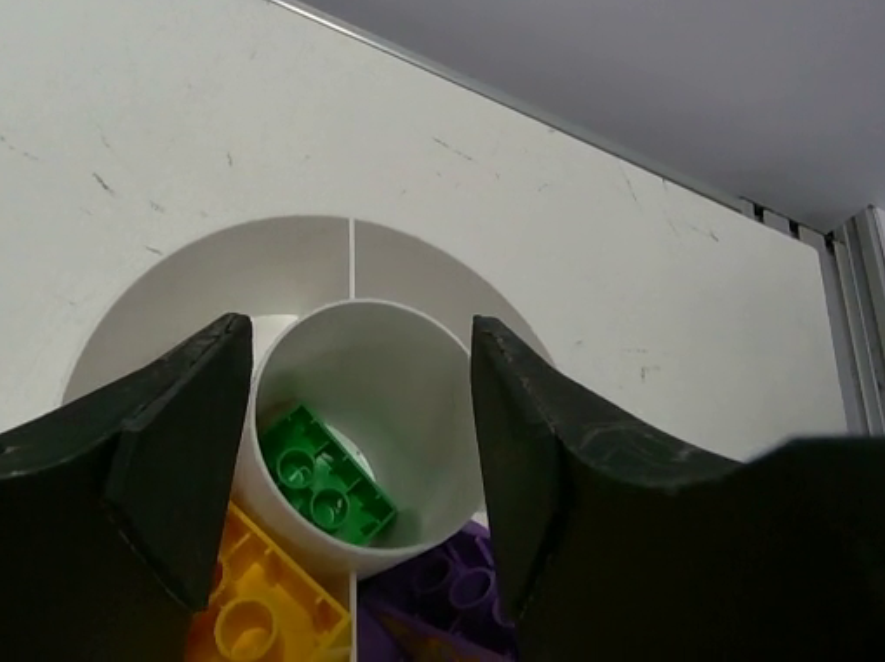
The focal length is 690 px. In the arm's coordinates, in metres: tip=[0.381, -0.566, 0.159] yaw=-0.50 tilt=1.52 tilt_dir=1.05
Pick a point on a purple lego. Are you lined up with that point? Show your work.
Purple lego: at (437, 600)
Spot straight below the gripper: (306, 417)
Offset right in the picture: about 0.038 m
Offset up in the picture: about -0.043 m
Picture right, in the arm's axes = (cos(yaw), sin(yaw)) = (cos(-0.50), sin(-0.50)) = (0.878, -0.479)
Picture up, in the arm's axes = (-sin(yaw), cos(yaw)) = (0.479, 0.878)
Move = offset right * picture right + offset up * picture up = 0.038 * (0.878, -0.479) + (-0.043) * (0.479, 0.878) = (0.013, -0.056) m
Target = tip + move = (0.381, -0.566) + (0.013, -0.056) = (0.394, -0.622) m
Distance to move = sqrt(0.013^2 + (-0.056)^2) = 0.057 m
Lined up (within 0.02 m)? 0.057 >= 0.02, so no
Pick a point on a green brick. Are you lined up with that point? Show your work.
Green brick: at (367, 513)
Spot straight below the gripper: (306, 417)
Offset right in the picture: about 0.019 m
Offset up in the picture: about -0.023 m
Picture right, in the arm's axes = (cos(yaw), sin(yaw)) = (cos(-0.50), sin(-0.50)) = (0.878, -0.479)
Picture up, in the arm's axes = (-sin(yaw), cos(yaw)) = (0.479, 0.878)
Move = offset right * picture right + offset up * picture up = 0.019 * (0.878, -0.479) + (-0.023) * (0.479, 0.878) = (0.006, -0.029) m
Target = tip + move = (0.381, -0.566) + (0.006, -0.029) = (0.387, -0.595) m
Distance to move = sqrt(0.006^2 + (-0.029)^2) = 0.030 m
Lined up (within 0.02 m)? 0.030 >= 0.02, so no
